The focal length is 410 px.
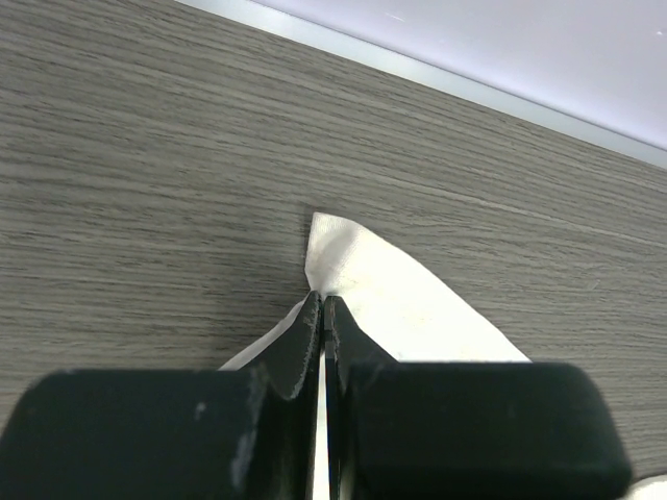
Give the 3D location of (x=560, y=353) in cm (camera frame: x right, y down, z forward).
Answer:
(11.1, 5.0, 19.9)

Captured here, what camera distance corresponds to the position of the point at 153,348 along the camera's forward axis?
133mm

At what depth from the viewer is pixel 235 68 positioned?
13.9 cm

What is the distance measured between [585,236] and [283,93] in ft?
0.53

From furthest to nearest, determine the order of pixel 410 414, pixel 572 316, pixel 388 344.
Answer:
pixel 572 316 → pixel 388 344 → pixel 410 414

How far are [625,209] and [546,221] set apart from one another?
5.7 centimetres

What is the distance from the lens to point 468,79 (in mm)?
177

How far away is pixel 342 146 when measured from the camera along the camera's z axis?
154mm

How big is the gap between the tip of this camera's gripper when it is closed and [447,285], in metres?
0.06

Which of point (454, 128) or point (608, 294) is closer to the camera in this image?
point (454, 128)

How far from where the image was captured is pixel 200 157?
0.447ft

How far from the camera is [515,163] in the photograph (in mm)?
185

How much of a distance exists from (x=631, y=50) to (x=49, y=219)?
0.815 ft

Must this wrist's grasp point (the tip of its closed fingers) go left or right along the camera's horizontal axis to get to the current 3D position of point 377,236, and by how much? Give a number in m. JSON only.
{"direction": "right", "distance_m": 0.020}

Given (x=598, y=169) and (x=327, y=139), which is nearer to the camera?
(x=327, y=139)

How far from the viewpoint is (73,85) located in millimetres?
122

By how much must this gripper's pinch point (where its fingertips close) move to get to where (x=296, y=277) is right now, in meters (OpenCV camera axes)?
(-0.010, -0.009, 0.000)

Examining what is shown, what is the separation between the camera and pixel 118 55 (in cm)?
12.6

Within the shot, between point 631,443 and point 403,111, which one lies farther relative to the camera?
point 631,443

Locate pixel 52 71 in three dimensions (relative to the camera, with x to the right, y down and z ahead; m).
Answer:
(-0.084, -0.054, 0.120)

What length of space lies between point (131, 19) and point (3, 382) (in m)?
0.12

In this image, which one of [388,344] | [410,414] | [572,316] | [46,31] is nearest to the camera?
[410,414]

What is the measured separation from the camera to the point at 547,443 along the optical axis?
30mm

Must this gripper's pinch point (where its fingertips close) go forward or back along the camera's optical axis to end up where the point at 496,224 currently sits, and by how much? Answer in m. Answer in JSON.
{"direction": "forward", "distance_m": 0.033}

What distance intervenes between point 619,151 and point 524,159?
0.07 meters

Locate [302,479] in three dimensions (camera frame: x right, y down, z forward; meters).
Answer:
(-0.005, 0.038, 0.068)

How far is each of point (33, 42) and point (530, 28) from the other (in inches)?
7.20
